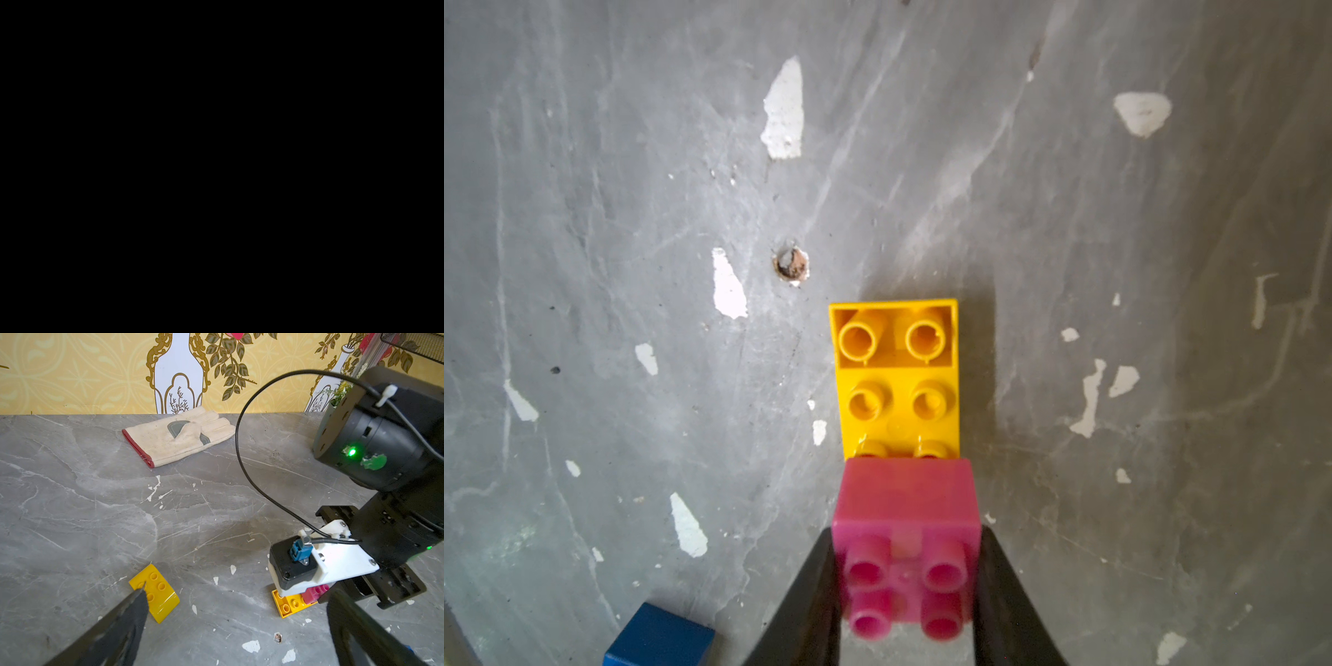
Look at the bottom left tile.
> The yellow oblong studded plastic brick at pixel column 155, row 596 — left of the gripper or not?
yes
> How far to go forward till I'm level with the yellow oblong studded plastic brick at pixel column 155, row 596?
About 0.084 m, forward only.
